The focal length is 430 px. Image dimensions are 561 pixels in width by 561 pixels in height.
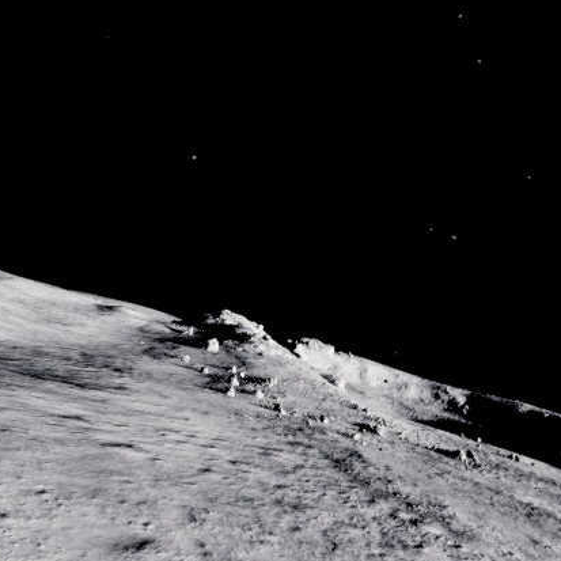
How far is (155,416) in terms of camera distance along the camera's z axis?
23.7 m

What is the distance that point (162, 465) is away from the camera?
44.2ft

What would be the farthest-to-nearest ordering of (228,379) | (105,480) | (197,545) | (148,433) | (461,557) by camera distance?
1. (228,379)
2. (148,433)
3. (461,557)
4. (105,480)
5. (197,545)

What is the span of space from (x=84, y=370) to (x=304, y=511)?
3240cm

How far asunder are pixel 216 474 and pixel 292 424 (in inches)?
1086

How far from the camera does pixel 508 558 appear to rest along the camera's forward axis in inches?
599

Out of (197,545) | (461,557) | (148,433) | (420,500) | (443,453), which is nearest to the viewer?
(197,545)

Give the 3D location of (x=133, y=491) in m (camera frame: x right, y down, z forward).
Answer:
(-3.43, 5.05, 10.12)

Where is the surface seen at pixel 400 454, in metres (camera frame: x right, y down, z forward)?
(12.12, 17.84, 41.93)

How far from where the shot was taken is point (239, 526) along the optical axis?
10.0 meters

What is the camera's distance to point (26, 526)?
6.75 metres

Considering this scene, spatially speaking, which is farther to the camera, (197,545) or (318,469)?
(318,469)

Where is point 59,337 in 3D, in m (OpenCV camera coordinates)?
(-33.28, 9.27, 67.44)

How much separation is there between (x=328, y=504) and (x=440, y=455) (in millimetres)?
43495

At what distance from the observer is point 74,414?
55.3 ft

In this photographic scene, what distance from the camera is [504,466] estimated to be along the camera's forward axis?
196 feet

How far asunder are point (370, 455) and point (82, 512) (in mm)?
30554

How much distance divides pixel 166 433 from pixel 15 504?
12.0 meters

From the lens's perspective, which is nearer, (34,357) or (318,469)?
(318,469)

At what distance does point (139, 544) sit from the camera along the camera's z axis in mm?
7390

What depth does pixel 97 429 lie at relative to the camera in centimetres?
1545

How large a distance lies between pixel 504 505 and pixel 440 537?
16977 millimetres

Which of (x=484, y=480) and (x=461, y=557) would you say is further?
(x=484, y=480)
